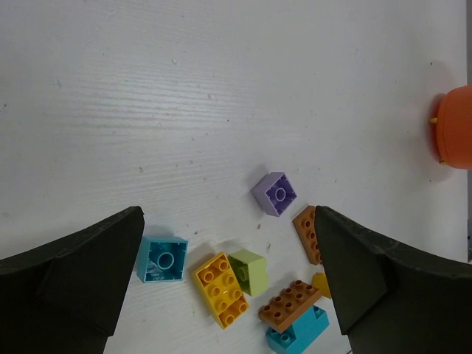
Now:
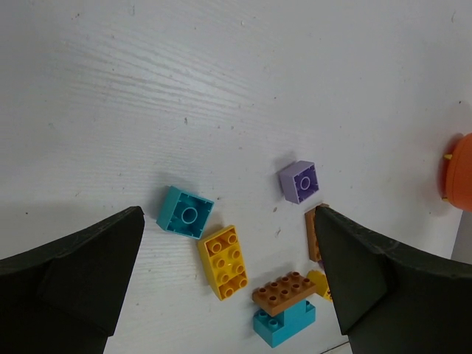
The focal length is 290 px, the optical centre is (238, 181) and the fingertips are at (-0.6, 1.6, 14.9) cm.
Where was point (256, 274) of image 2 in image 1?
[257, 293]
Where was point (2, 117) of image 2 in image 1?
out of view
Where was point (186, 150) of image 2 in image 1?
[149, 197]
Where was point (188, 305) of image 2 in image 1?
[194, 342]
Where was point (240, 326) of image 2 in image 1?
[255, 347]
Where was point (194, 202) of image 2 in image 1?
[168, 245]
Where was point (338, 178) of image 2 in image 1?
[318, 176]
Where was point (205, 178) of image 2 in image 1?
[176, 218]
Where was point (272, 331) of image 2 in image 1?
[285, 347]
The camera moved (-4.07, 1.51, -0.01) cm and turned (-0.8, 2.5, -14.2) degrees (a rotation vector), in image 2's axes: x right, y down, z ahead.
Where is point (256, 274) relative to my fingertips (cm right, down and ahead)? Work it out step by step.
Same point in image 1: (257, 293)
Lens distortion: small
Without the rotation = (257, 293) rotated by (0.8, -2.5, 14.2) degrees = (217, 288)
Shift in x = 217 - 256 = -39 px
Pixels from centre = 217 - 238 = -21 px
Depth = (focal length × move right - pixels from centre × move ahead) / shift = (290 × (-4.07) - (-21) × (-0.01)) / (-39) = (-1180.3 - 0.21) / (-39) = -1180.51 / (-39) = 30.3 cm
Right of the camera = (x - centre x) × depth / focal length = (256 - 238) × 30.3 / 290 = 1.9 cm
Down from the camera = (y - centre y) × depth / focal length = (274 - 181) × 30.3 / 290 = 9.7 cm
From the fingertips = (right, down, depth) - fingertips = (1.9, 9.7, 30.3) - (-0.6, 1.6, 14.9) = (2.5, 8.1, 15.4) cm
Is that point where the fingertips would close? no
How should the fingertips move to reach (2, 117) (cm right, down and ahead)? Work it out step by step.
Same point in image 1: out of view, so can't triangulate
Depth by eye ≈ 16.1 cm
Right of the camera ≈ -13.3 cm
Down from the camera ≈ -3.6 cm
From the fingertips = (right, down, depth) - fingertips = (-13.3, -3.6, 16.1) - (-0.6, 1.6, 14.9) = (-12.7, -5.2, 1.2) cm
Is that point where the fingertips would close? no
